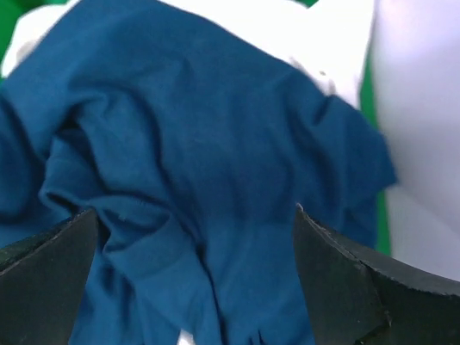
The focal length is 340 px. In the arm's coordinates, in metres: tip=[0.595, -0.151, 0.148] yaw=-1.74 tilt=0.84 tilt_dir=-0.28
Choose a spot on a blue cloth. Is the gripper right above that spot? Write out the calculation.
Blue cloth: pixel (143, 116)
Where the gripper would land: (187, 206)
Offset right in the picture: about -0.025 m
Offset up in the picture: about 0.051 m
Picture right, in the arm's axes = (cos(yaw), sin(yaw)) = (cos(-1.74), sin(-1.74)) = (-0.168, -0.986)
Picture up, in the arm's axes = (-sin(yaw), cos(yaw)) = (0.986, -0.168)
Move = offset right * picture right + offset up * picture up = -0.025 * (-0.168, -0.986) + 0.051 * (0.986, -0.168) = (0.054, 0.016) m
New position = tip + move = (0.595, -0.151) + (0.054, 0.016) = (0.649, -0.135) m
Distance to move = sqrt(0.054^2 + 0.016^2) = 0.056 m
Lined up (within 0.02 m)? 0.056 >= 0.02, so no
